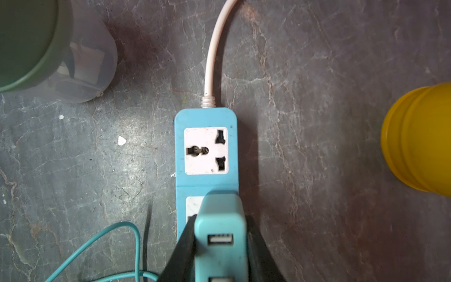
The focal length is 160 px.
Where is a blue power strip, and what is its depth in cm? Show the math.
Pixel: (193, 185)
Edge pixels: (176, 174), (238, 173)
Span in pixels = √((238 - 176)² + (174 - 173)²) = 62 px
Actual span ≈ 4.8 cm
Distance from the camera = focal length · actual span / span in pixels = 160 · 4.8 / 62 = 12.4 cm
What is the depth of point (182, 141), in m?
0.123
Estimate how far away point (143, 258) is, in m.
0.154
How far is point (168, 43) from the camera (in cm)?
15.3
